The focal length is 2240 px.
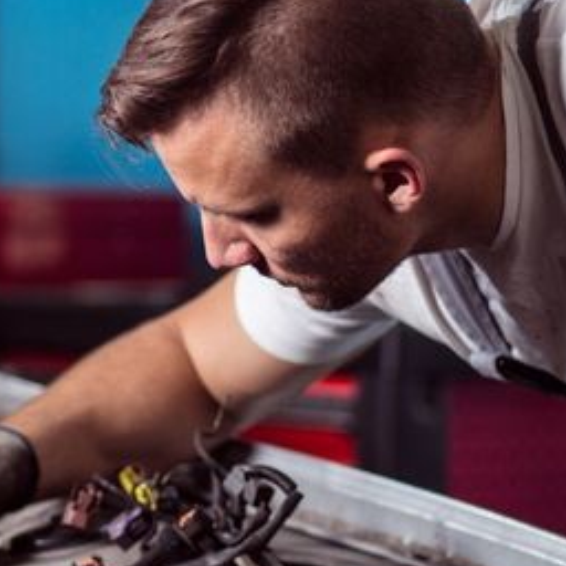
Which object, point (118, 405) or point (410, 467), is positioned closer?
point (118, 405)

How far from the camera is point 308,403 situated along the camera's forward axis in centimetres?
431

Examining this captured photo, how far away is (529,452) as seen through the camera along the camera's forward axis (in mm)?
4193

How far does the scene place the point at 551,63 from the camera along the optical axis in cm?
205

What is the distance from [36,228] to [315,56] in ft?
11.5

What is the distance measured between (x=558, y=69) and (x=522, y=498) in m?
2.24

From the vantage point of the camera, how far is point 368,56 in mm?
1951

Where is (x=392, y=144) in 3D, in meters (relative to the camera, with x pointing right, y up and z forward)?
(0.10, 0.12, 1.98)

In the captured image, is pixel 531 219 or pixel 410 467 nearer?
pixel 531 219

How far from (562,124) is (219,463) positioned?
0.54 m

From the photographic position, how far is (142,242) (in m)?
5.50

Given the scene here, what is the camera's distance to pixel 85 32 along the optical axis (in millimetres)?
6420

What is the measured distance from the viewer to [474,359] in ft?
7.75

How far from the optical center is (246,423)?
254 centimetres

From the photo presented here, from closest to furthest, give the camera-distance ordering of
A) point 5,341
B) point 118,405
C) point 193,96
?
point 193,96 → point 118,405 → point 5,341

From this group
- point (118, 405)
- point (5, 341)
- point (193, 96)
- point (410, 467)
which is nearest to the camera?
point (193, 96)

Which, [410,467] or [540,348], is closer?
[540,348]

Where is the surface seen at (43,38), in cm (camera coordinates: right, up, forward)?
(-71, 72, 655)

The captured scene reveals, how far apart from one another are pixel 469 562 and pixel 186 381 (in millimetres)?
499

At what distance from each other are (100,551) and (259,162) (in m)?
0.43

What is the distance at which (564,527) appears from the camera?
168 inches

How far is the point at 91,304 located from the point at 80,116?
6.12ft

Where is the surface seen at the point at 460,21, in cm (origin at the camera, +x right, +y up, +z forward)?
(16, 23, 201)
